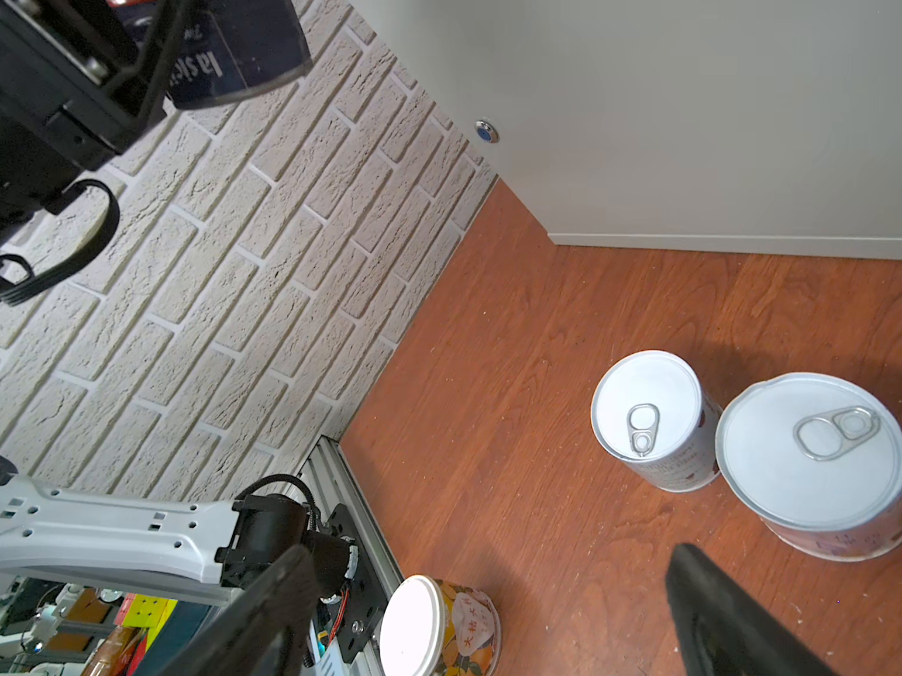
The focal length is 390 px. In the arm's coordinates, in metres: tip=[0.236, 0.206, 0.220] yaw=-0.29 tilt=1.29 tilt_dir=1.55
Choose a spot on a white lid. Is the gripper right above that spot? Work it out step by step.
White lid: pixel (822, 493)
Spot straight below the gripper: (753, 645)
Error right in the picture ≈ 0.065 m
Error up in the picture ≈ 0.044 m
Picture right, in the arm's axes = (cos(yaw), sin(yaw)) = (cos(-0.29), sin(-0.29)) = (0.958, -0.286)
Picture up, in the arm's axes = (-sin(yaw), cos(yaw)) = (0.286, 0.958)
Move = error right × picture right + error up × picture up = 0.065 × (0.958, -0.286) + 0.044 × (0.286, 0.958) = (0.075, 0.024) m
New position = tip + move = (0.236, 0.206) + (0.075, 0.024) = (0.311, 0.230) m
Distance to move = √(0.075² + 0.024²) = 0.079 m
Lined up (within 0.02 m)? 0.079 ≥ 0.02, so no
